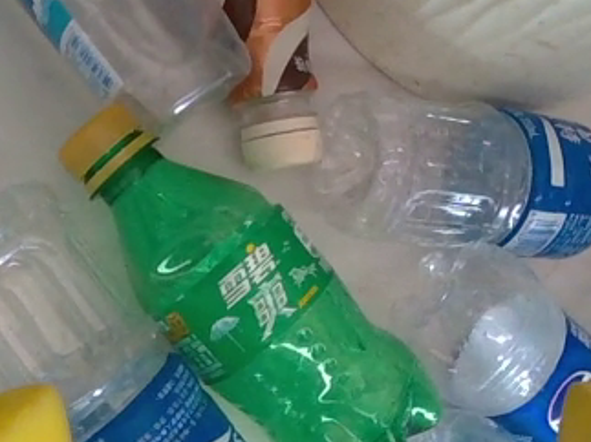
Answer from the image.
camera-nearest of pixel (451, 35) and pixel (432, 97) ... pixel (451, 35)
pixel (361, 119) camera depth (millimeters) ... 281
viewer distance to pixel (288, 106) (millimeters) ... 284
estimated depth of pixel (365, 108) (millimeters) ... 283
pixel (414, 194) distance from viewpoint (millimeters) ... 277
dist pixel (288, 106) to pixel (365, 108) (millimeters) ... 31
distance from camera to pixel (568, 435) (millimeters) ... 93
